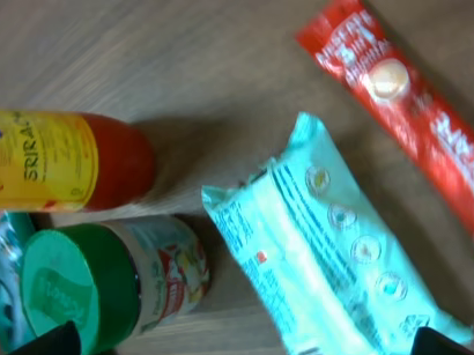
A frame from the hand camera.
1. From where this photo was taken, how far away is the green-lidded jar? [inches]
6.7 inches
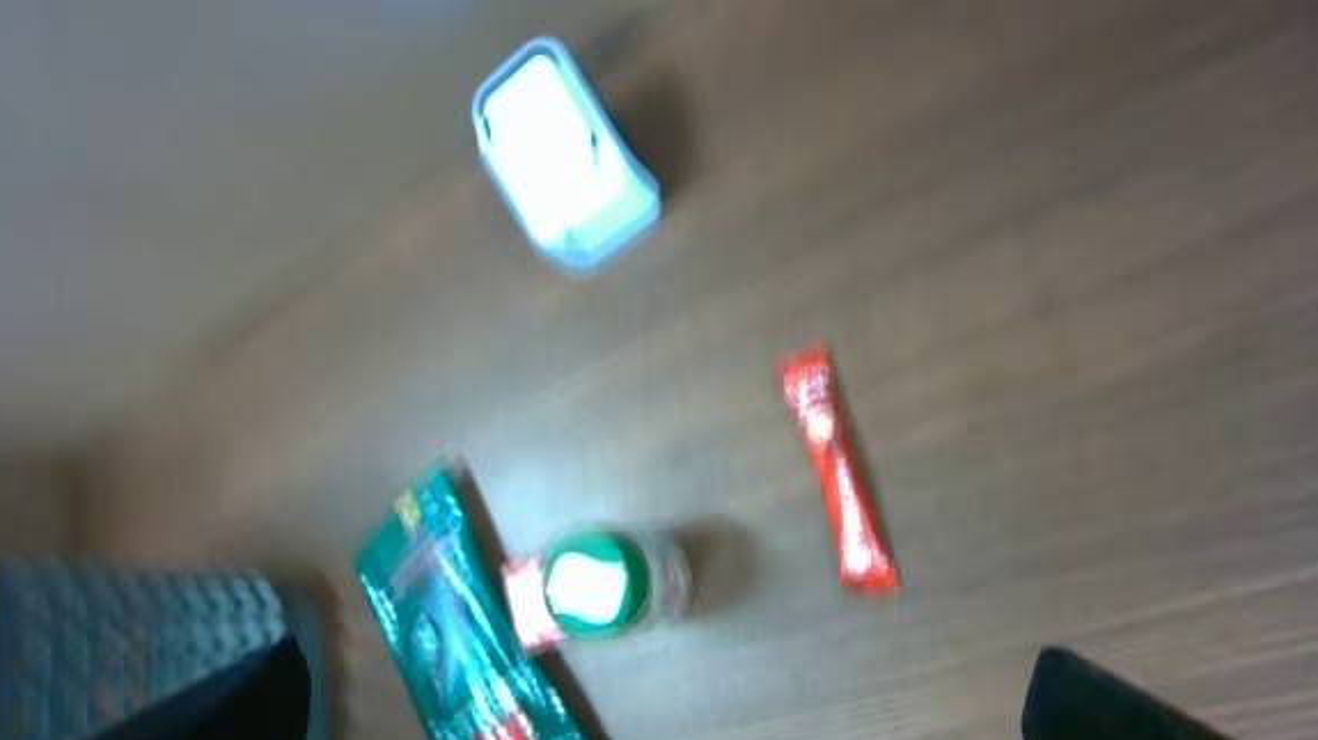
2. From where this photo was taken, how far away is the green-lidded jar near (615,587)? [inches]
17.1 inches
